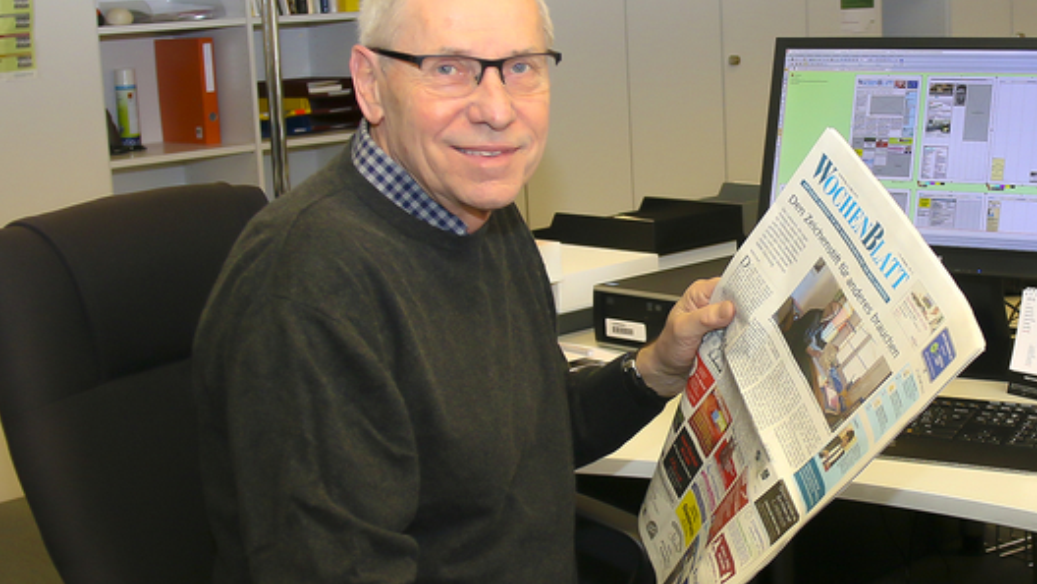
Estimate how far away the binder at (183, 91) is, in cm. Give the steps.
Edge pixels: (182, 37), (192, 144)
Physical size ≈ 31.4 cm
Apparent size = √((192 - 182)² + (144 - 37)²) = 107 px
Focal length ≈ 1450 px
Depth = focal length × physical size / apparent size = 1450 × 31.4 / 107 = 425.5 cm
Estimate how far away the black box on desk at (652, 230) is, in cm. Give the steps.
Edge pixels: (534, 232), (745, 232)
Physical size ≈ 39.1 cm
Apparent size = 745 - 534 = 211 px
Depth = focal length × physical size / apparent size = 1450 × 39.1 / 211 = 268.7 cm
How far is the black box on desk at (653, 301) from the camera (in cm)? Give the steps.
Edge pixels: (592, 296), (727, 265)
Physical size ≈ 22.8 cm
Apparent size = √((727 - 592)² + (296 - 265)²) = 139 px
Depth = focal length × physical size / apparent size = 1450 × 22.8 / 139 = 237.8 cm
